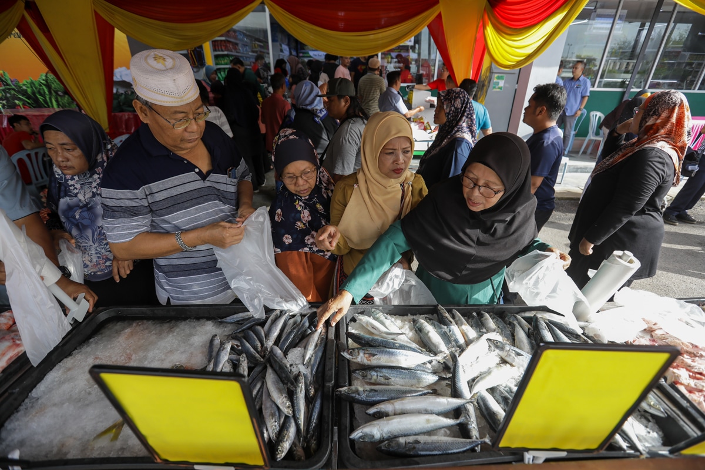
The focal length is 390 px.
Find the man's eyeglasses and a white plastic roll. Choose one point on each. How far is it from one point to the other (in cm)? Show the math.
Man's eyeglasses: pixel (184, 121), depth ≈ 108.2 cm
White plastic roll: pixel (606, 282), depth ≈ 111.7 cm
Gap in the image plane ≈ 127.7 cm
Depth gap = 111.7 - 108.2 = 3.5 cm
Distance = √(gap in the image plane² + depth gap²) = √(127.7² + 3.5²) = 127.7 cm
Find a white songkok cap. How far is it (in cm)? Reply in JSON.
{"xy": [163, 77], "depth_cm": 102.1}
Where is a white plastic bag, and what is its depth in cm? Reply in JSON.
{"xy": [258, 269], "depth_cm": 122.9}
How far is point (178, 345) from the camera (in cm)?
107.1
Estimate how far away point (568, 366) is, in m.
0.717
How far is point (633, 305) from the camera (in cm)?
122.2
